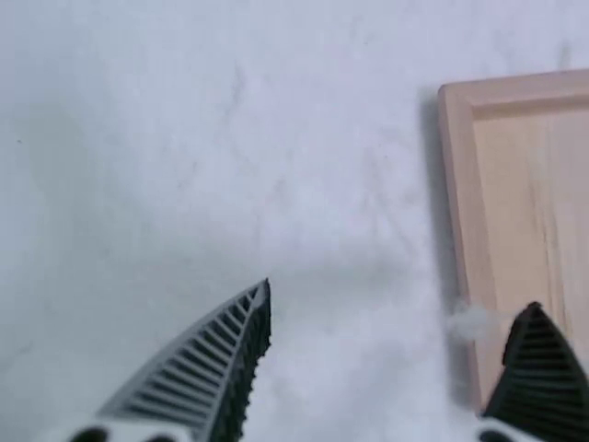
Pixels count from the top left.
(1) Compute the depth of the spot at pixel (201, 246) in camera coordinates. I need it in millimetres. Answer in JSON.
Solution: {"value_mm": 154}
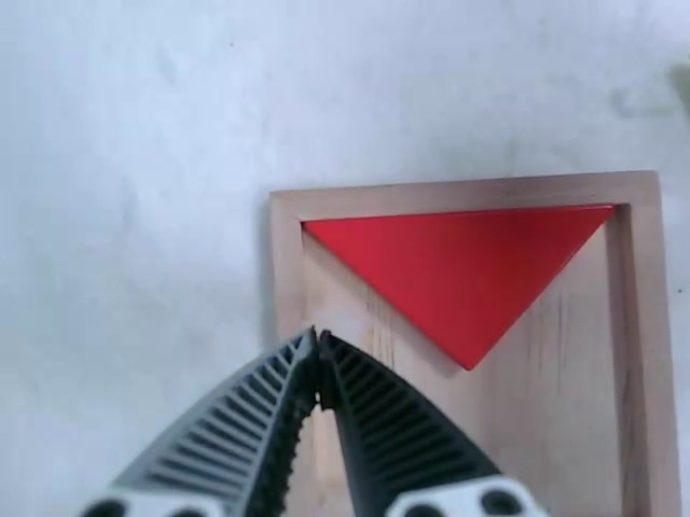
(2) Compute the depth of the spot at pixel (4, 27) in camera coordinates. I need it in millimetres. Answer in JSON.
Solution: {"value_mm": 159}
